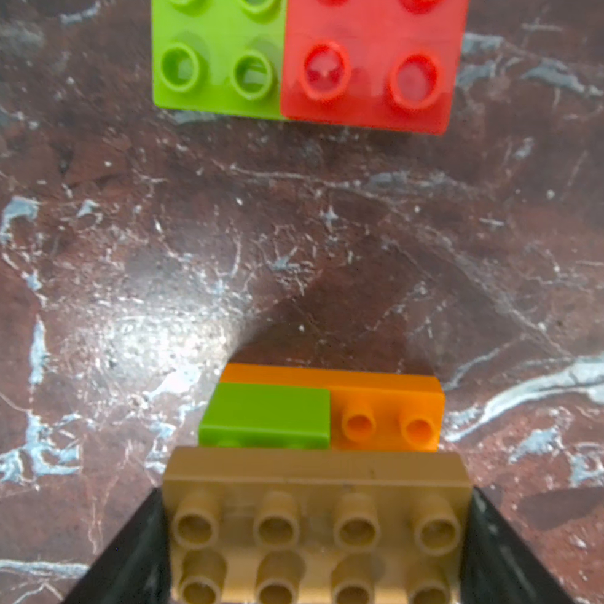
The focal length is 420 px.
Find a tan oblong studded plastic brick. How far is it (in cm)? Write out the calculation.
Location: (340, 529)
Endpoints: (171, 528), (463, 534)
Span in pixels = sqrt((463 - 171)^2 + (534 - 528)^2) = 292 px
Actual span ≈ 5.8 cm
Distance from the camera = focal length * actual span / span in pixels = 420 * 5.8 / 292 = 8.3 cm
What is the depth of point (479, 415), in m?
0.127
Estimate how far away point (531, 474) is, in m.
0.133
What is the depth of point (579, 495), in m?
0.134
